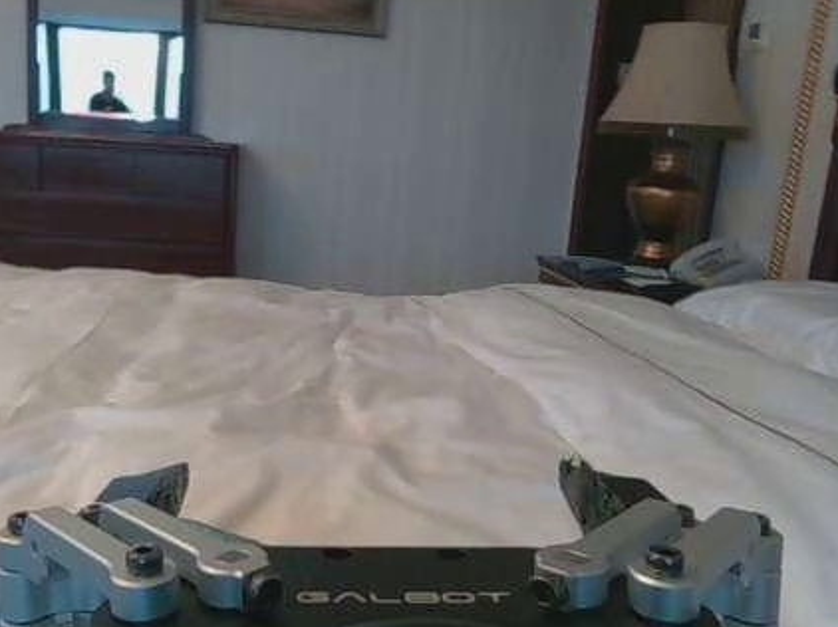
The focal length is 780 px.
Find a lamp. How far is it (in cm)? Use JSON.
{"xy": [676, 96], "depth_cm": 221.0}
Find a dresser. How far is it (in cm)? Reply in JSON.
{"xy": [32, 197], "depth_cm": 302.7}
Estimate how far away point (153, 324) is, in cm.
124.2
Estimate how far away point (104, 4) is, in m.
3.33
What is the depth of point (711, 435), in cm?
76.0
